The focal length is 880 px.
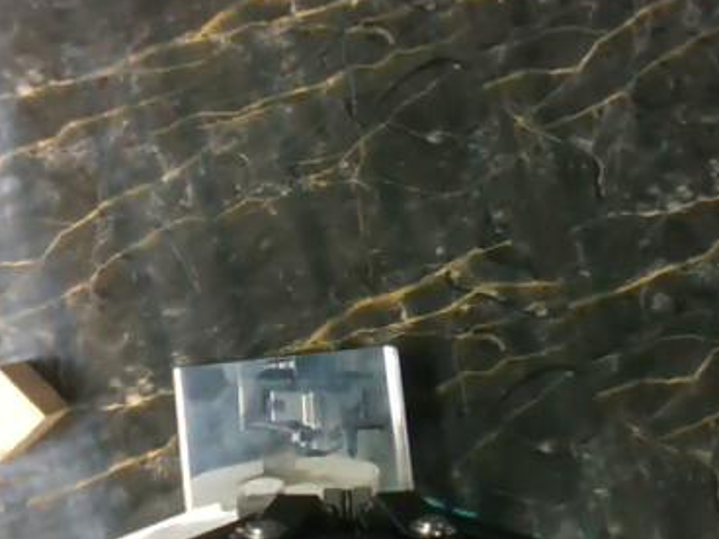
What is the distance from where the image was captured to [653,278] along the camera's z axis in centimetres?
40.0

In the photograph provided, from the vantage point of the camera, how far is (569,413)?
1.307 ft

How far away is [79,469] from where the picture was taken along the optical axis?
0.399 metres

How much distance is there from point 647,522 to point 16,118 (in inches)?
13.33

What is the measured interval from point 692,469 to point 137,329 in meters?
0.258

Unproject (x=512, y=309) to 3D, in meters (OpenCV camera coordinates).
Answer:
(0.070, 0.018, 0.400)

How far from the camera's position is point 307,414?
0.393 metres

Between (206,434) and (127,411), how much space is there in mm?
38

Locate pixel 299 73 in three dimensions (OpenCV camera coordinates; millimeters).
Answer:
(-27, -90, 404)

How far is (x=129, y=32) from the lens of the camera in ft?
1.327

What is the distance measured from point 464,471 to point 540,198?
0.129 m

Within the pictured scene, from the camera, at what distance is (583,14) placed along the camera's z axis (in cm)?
40.3

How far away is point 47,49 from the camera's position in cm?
40.4

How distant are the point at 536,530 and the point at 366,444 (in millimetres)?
86

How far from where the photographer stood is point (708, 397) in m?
0.398

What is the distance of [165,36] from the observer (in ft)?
1.327

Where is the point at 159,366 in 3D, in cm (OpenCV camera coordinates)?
(-9.1, 4.4, 40.0)

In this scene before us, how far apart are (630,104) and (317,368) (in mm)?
186
